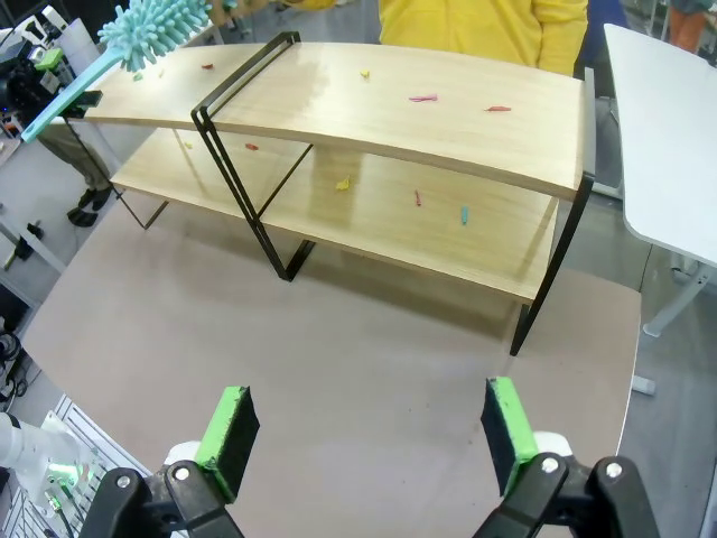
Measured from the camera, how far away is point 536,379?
53.4 cm

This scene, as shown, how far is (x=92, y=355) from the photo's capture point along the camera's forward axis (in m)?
0.658

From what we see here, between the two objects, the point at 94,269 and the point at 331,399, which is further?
the point at 94,269

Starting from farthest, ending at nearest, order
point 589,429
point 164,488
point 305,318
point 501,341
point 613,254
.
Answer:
point 613,254
point 305,318
point 501,341
point 589,429
point 164,488

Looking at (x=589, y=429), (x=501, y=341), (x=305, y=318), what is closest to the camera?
(x=589, y=429)

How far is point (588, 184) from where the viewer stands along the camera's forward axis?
27.6cm

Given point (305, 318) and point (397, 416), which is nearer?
point (397, 416)

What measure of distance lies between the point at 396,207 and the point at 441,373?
0.243 metres

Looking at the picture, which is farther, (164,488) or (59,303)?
(59,303)

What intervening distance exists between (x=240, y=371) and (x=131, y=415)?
21.7cm

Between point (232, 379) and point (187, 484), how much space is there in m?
0.559

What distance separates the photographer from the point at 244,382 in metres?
0.595

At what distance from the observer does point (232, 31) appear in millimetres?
2620

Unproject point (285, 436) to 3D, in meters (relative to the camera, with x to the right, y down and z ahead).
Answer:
(-0.112, 0.227, 0.541)

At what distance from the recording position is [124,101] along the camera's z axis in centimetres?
50.5

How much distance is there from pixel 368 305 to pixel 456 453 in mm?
266

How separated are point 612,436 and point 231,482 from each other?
555 mm

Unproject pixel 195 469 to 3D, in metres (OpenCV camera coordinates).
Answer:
(-0.040, 0.046, 0.084)

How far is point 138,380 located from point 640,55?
1.593 metres

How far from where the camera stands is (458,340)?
0.588 m

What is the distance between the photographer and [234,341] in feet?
2.099

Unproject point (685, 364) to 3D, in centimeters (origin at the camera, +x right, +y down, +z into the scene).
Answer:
(103.5, 28.3, 100.1)

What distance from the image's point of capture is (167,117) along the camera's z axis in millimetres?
444
